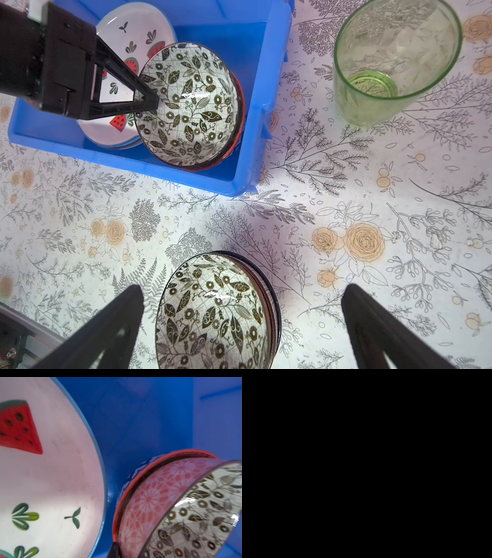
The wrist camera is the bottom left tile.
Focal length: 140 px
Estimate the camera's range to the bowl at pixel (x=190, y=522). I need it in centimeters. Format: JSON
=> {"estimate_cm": 14.5}
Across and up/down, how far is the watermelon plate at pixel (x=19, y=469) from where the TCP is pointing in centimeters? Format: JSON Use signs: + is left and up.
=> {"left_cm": 7.4, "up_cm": 4.4}
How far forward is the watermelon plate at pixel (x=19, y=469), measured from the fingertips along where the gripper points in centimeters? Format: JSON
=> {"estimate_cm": 2.8}
